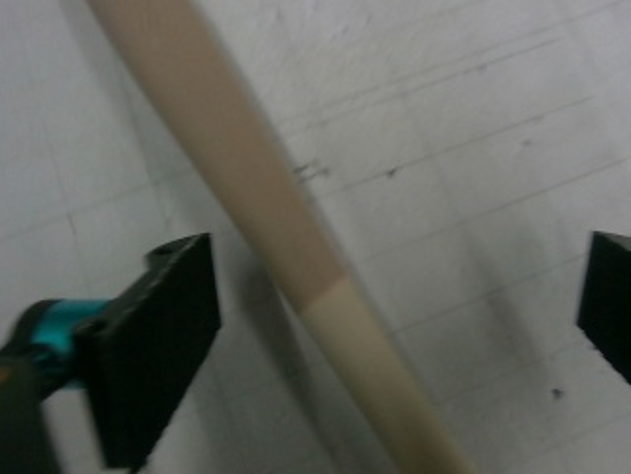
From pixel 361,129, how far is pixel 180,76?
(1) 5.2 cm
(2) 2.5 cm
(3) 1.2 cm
1
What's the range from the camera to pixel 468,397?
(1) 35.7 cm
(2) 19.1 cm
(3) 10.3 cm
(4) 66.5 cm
3
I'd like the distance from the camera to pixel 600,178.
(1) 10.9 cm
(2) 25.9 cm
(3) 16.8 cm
1
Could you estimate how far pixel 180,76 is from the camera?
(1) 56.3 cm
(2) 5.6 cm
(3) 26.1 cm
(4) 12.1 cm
4
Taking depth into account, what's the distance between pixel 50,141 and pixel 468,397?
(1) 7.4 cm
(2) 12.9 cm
2
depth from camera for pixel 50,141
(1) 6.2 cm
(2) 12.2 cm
2
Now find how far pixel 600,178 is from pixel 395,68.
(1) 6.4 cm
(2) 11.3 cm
1
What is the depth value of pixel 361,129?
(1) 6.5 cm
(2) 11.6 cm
2
